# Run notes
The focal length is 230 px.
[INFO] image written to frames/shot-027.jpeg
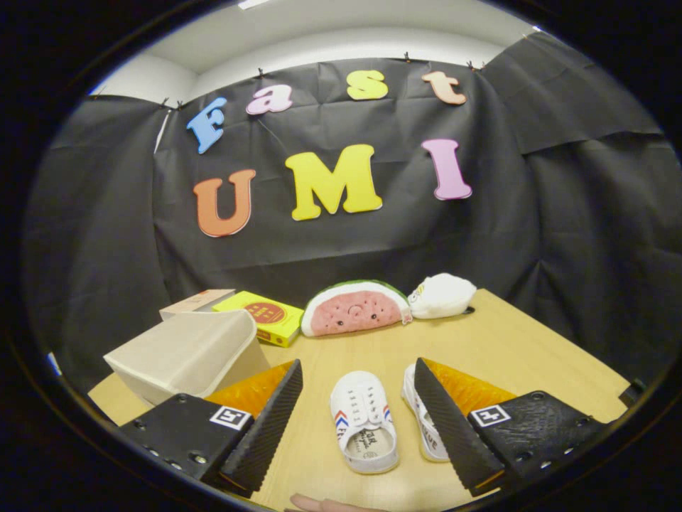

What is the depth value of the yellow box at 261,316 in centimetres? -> 59.4 cm.
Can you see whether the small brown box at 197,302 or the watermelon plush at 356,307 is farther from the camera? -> The small brown box.
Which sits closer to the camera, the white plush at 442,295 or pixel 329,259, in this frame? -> The white plush at 442,295.
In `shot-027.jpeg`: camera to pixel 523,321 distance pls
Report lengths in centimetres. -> 42.2 cm.
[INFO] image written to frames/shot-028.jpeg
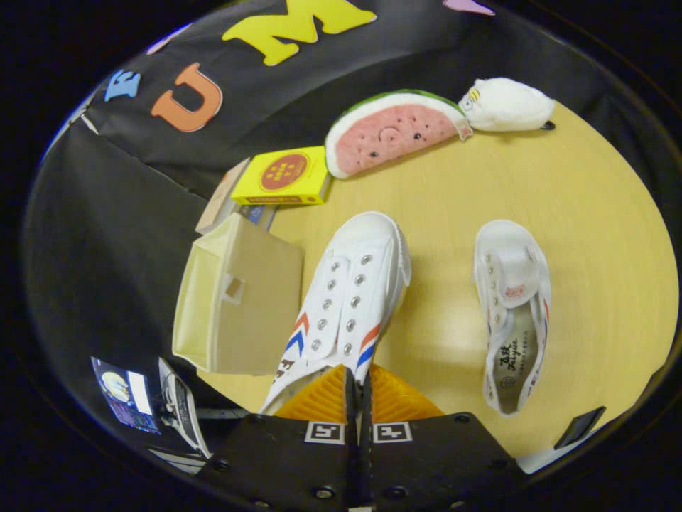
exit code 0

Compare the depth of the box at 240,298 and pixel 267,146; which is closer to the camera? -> The box at 240,298.
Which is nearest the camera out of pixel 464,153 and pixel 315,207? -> Pixel 464,153.
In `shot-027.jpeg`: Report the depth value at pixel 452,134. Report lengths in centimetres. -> 78.1 cm.
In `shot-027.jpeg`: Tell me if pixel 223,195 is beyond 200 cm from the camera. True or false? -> False.
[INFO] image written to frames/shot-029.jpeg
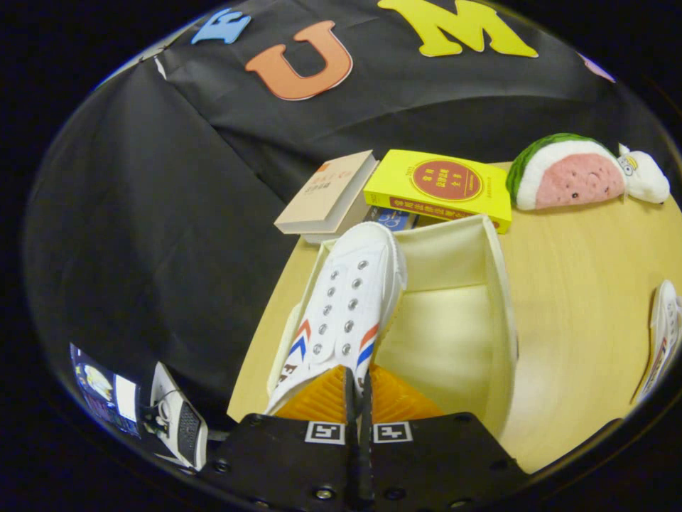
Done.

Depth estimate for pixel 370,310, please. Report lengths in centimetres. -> 13.9 cm.
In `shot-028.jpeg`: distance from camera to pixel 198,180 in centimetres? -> 86.3 cm.
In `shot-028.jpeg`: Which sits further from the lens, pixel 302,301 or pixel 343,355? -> Pixel 302,301.
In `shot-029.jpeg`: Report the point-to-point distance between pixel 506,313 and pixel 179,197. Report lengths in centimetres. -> 89.3 cm.
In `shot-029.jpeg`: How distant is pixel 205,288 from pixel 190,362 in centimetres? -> 34.9 cm.
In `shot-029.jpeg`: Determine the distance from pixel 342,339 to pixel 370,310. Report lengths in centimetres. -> 2.9 cm.
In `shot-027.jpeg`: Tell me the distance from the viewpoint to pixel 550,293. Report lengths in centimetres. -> 67.2 cm.
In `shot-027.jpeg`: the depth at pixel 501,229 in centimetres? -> 81.1 cm.
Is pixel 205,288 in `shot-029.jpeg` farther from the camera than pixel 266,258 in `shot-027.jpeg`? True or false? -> False.
